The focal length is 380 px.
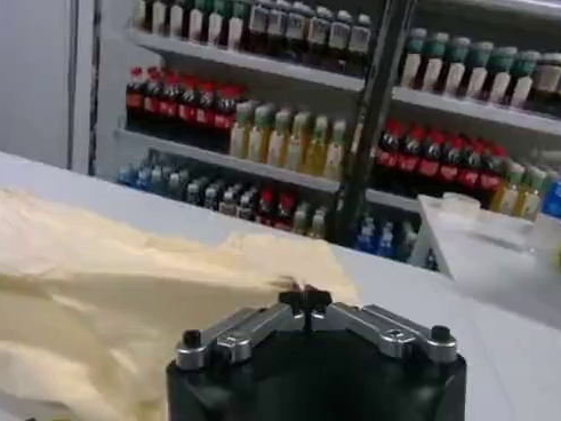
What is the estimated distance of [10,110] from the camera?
7.505ft

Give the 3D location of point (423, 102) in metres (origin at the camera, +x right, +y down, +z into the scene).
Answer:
(0.489, -0.368, 1.279)

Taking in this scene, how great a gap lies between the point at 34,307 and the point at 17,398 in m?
0.104

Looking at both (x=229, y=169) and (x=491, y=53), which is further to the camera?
(x=229, y=169)

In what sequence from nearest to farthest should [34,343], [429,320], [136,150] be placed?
[34,343] → [429,320] → [136,150]

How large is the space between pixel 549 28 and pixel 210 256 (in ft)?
4.864

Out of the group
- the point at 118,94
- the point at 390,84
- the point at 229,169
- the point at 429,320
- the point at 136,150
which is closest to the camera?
the point at 429,320

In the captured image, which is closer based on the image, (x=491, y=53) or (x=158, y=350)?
(x=158, y=350)

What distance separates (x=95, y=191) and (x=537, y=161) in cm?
162.6

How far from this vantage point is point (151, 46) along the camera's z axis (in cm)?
139.2

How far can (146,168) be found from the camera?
5.183 ft

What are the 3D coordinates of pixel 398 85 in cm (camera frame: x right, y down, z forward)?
(40.1, -42.5, 127.9)

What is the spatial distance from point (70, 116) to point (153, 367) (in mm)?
2297

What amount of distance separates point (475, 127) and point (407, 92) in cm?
42.1

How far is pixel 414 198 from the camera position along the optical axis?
4.338 feet

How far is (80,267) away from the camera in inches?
15.99

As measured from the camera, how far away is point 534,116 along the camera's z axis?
1.200 metres

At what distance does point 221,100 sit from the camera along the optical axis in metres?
1.400

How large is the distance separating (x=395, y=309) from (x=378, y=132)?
0.842 metres

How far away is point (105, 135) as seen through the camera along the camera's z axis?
7.206 ft

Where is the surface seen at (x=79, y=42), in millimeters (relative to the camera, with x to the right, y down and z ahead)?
(-1082, -899, 2079)

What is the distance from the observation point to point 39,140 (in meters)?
2.302

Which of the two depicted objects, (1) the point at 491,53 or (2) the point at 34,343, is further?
(1) the point at 491,53
